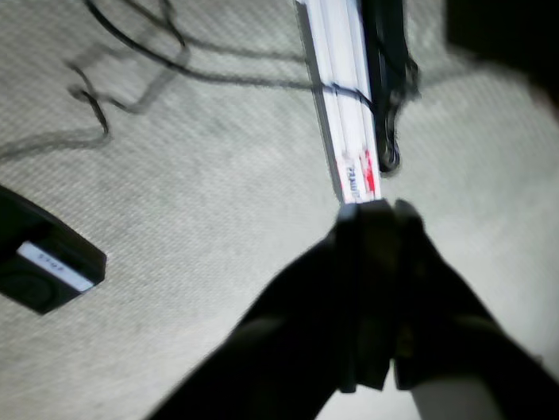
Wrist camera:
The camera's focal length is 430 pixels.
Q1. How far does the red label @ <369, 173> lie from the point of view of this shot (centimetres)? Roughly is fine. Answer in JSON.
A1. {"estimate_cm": 65}

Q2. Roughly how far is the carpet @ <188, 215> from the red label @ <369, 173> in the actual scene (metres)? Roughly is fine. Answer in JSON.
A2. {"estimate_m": 0.27}

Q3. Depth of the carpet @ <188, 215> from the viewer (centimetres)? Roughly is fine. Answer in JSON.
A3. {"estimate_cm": 66}

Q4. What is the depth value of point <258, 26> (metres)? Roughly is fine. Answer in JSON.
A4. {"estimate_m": 0.55}

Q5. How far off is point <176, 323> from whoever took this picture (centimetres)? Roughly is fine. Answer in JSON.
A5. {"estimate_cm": 76}

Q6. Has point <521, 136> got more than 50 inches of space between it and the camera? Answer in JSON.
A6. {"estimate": false}

